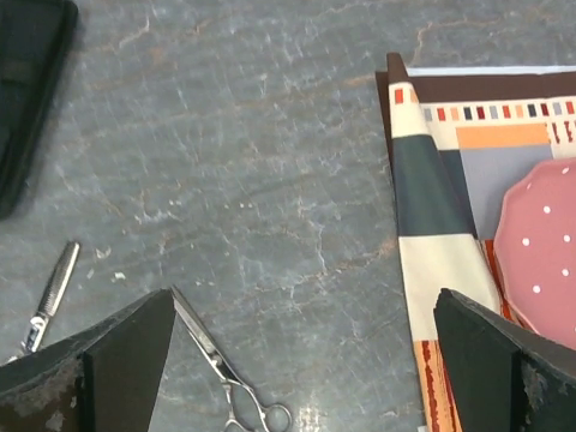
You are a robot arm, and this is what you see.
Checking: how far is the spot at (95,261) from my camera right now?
15.5 inches
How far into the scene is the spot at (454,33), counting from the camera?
19.5 inches
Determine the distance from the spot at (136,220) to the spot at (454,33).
14.7 inches
